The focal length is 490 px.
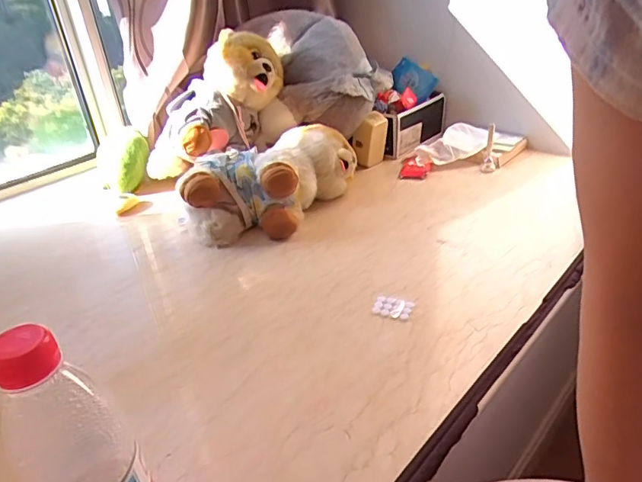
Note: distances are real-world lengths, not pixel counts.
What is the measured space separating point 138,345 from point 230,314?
111 mm

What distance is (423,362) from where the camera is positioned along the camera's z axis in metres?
0.512

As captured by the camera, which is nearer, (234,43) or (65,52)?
(234,43)

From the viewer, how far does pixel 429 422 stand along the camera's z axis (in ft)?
1.469

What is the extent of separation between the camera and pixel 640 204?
270mm

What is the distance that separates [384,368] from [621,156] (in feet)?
1.027

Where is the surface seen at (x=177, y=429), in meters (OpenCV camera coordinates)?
(-0.136, 0.178, 0.465)

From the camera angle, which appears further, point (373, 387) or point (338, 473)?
point (373, 387)

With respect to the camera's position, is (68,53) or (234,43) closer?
(234,43)

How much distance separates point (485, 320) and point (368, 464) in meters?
0.223

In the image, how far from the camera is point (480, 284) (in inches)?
24.06

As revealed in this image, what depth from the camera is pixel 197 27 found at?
0.870m

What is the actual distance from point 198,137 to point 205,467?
52.5 cm

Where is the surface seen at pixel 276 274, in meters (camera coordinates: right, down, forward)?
(-0.061, 0.045, 0.675)

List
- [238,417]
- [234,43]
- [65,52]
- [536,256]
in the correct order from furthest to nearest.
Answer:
[65,52] → [234,43] → [536,256] → [238,417]

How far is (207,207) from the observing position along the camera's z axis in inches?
28.81

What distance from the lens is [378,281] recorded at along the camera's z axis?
0.634 metres

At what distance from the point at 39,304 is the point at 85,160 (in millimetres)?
436

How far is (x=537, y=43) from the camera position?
41.89 inches

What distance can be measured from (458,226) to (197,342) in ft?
1.329

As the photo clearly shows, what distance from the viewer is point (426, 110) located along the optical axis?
950 mm

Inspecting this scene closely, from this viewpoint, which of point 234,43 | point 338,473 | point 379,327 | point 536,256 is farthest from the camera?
point 234,43

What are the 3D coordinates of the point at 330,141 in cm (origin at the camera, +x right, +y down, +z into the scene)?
(1.5, -15.8, 78.3)
